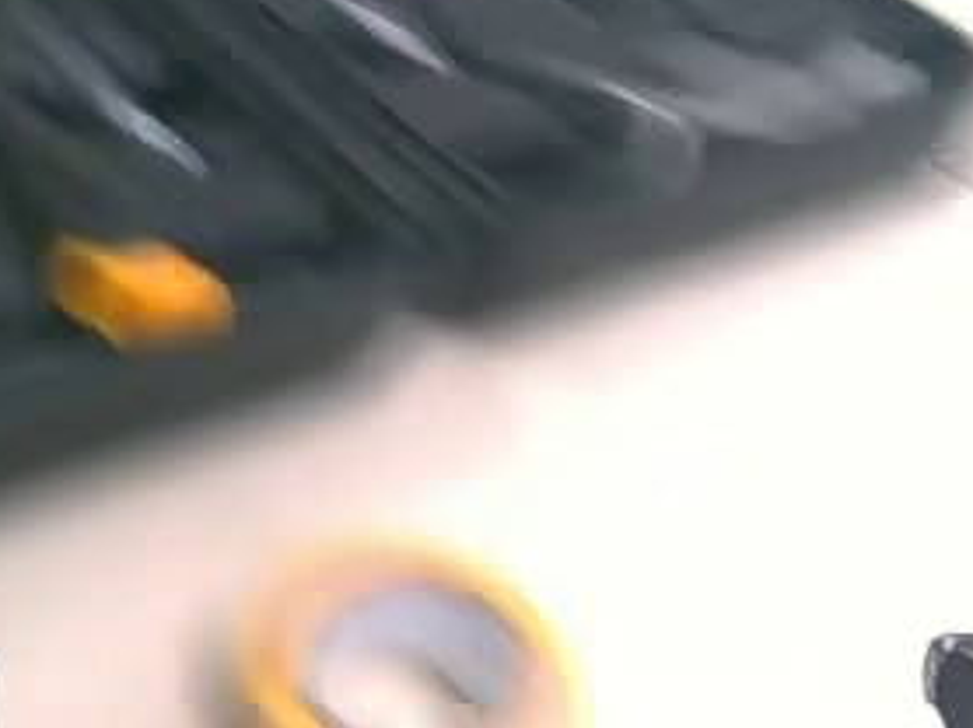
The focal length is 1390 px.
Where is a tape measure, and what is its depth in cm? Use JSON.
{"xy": [407, 684], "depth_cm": 20.1}
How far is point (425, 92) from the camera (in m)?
0.284
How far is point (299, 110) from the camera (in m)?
0.273
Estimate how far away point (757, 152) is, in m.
0.297
